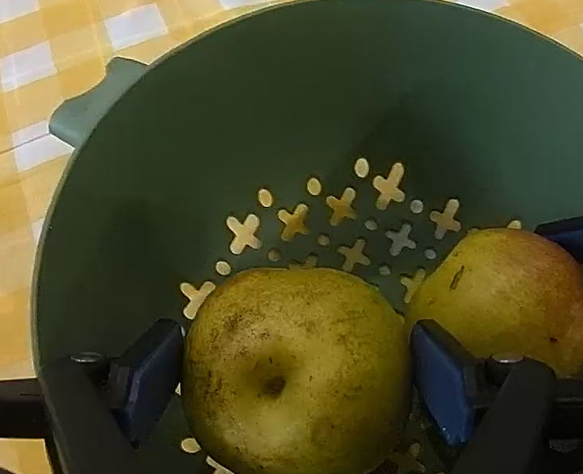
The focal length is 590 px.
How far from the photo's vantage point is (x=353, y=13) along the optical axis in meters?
0.19

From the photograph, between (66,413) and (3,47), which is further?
(3,47)

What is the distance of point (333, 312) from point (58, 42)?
233 mm

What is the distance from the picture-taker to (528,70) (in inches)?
7.34

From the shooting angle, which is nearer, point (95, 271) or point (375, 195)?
point (95, 271)

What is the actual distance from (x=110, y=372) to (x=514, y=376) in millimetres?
75

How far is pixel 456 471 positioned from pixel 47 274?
10.6 cm

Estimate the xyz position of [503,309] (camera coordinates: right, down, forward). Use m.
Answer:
(0.059, 0.021, 0.158)

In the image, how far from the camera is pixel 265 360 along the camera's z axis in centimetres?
12.8

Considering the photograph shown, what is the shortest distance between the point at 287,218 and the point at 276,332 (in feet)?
0.35

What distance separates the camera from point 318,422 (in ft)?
0.40

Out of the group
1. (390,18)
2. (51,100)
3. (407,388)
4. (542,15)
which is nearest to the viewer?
(407,388)

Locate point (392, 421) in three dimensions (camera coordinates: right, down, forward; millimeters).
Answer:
(23, 43, 130)

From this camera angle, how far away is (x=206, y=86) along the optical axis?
181 mm

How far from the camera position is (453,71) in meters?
0.20

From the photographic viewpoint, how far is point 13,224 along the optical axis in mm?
230

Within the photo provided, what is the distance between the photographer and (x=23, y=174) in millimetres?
243

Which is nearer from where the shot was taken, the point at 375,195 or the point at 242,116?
the point at 242,116

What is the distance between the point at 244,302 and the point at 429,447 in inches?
3.83

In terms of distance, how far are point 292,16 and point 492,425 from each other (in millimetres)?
145

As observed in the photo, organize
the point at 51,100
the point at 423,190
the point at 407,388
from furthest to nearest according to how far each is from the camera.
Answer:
the point at 51,100 > the point at 423,190 > the point at 407,388

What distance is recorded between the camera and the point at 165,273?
18.9 cm

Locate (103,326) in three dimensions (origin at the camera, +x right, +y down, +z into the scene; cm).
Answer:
(-5.0, 2.4, 15.2)
